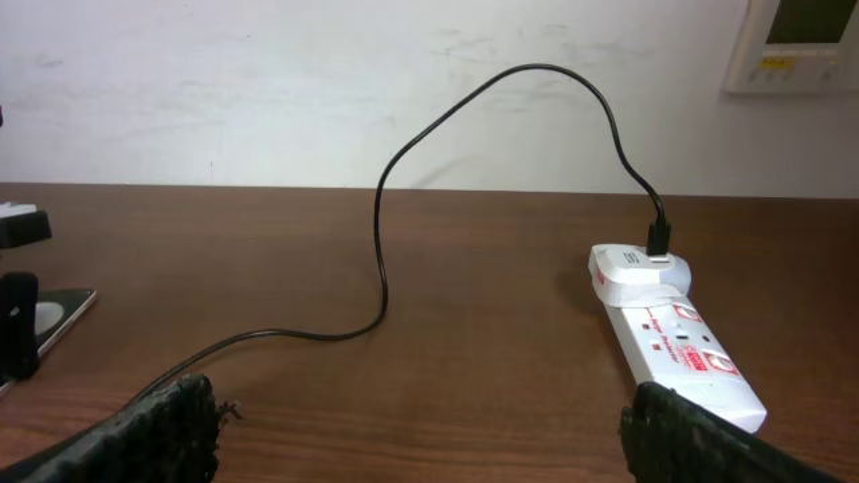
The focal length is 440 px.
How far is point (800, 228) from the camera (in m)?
0.52
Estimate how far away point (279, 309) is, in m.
0.39
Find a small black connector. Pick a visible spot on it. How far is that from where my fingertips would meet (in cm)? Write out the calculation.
Where the fingertips would meet: at (424, 400), depth ≈ 9.5 cm
Small black connector: at (661, 228), depth ≈ 34.3 cm
Forward = object depth - fingertip depth = 34.3 - 9.5 = 24.8 cm
Right of the fingertips ≈ 18.7 cm
Down from the fingertips ≈ -4.4 cm
Total distance = sqrt(forward^2 + right^2 + down^2) = sqrt(24.8^2 + 18.7^2 + (-4.4)^2) = 31.4 cm
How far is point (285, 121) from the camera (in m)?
0.59
